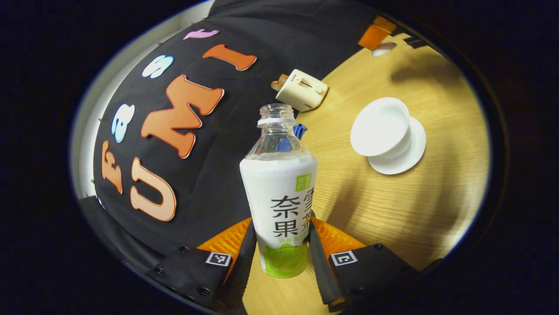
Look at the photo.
how far is it the spot at (284, 144) to the spot at (223, 202)
Report lengths in cm. Roughly is fine. Return JSON. Answer: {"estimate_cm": 57}
In this picture, how far from the camera is the spot at (271, 179)? Report lengths in cm. Roughly is fine. Return JSON. Answer: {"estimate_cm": 8}
If I'm looking through this camera, how far away is the spot at (269, 155)? Report lengths in cm. Roughly is fine. Return JSON. Answer: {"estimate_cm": 8}
What's the distance from my viewpoint to the spot at (212, 222)? Report lengths in cm. Roughly is fine. Return JSON. Answer: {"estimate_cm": 53}
Is the spot at (223, 202) located more distant from the camera compared to the spot at (226, 257)? Return JSON. Answer: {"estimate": true}
